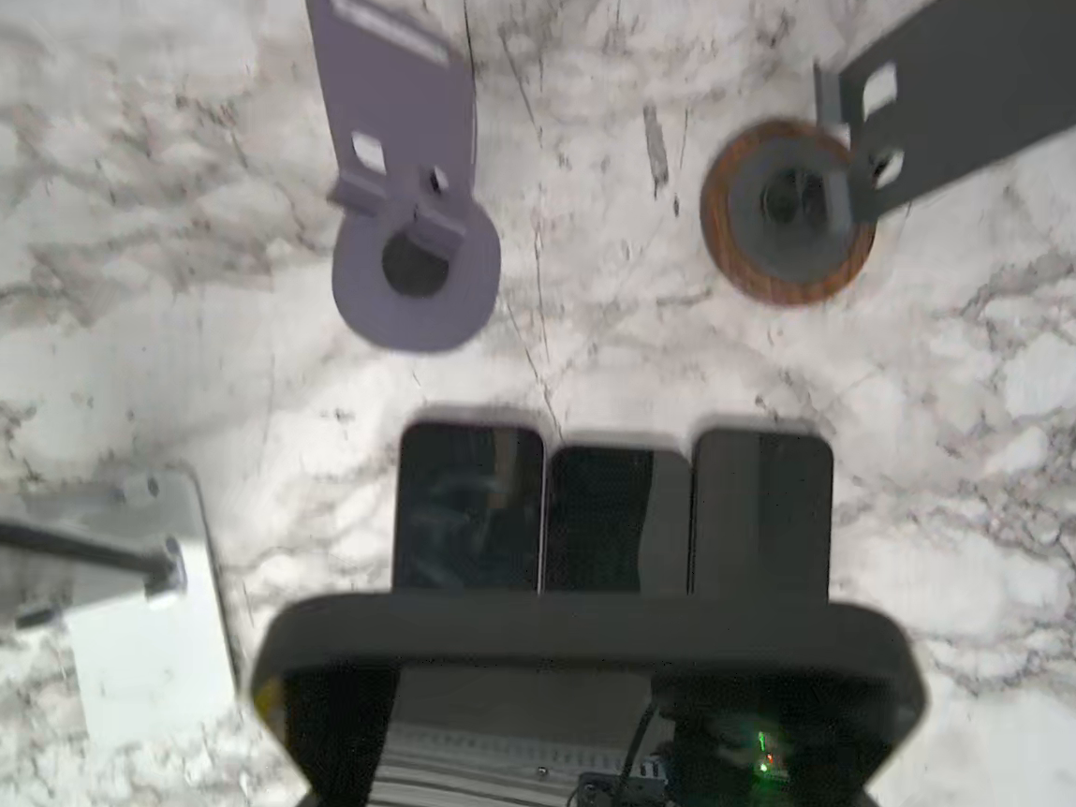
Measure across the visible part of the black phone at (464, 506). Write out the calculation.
Physical size ~ 6.9 cm
Edges: (397, 504), (542, 509)
Size in pixels = sqrt((542 - 397)**2 + (509 - 504)**2) = 145 px
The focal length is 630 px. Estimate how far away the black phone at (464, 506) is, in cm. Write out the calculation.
Distance from the camera = focal length * physical size / size in pixels = 630 * 6.9 / 145 = 30.0 cm
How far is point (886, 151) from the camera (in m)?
0.258
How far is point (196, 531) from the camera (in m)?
0.294
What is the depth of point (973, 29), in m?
0.225
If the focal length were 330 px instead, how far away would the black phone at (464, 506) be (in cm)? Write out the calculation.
Distance from the camera = focal length * physical size / size in pixels = 330 * 6.9 / 145 = 15.7 cm
